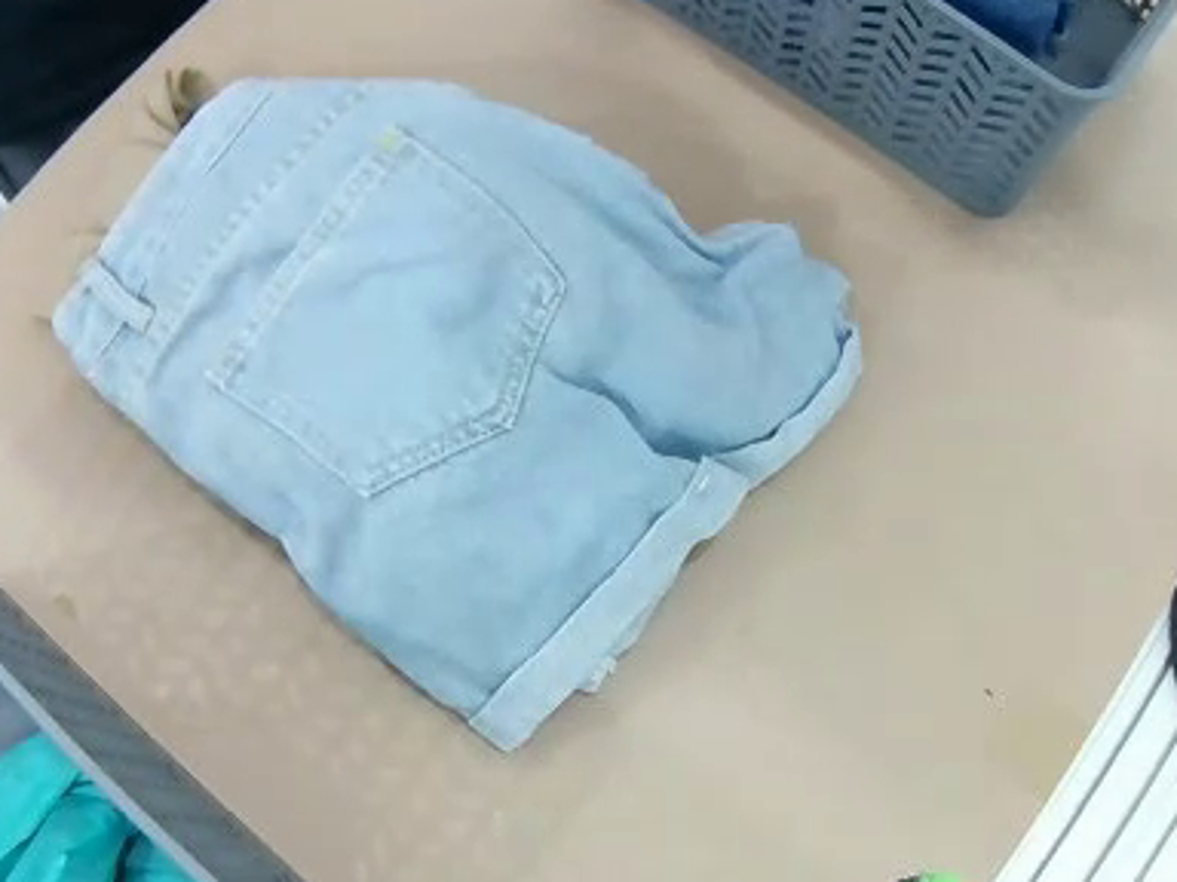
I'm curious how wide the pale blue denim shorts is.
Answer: Approximately 0.207 metres.
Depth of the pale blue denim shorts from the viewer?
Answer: Approximately 0.418 metres.
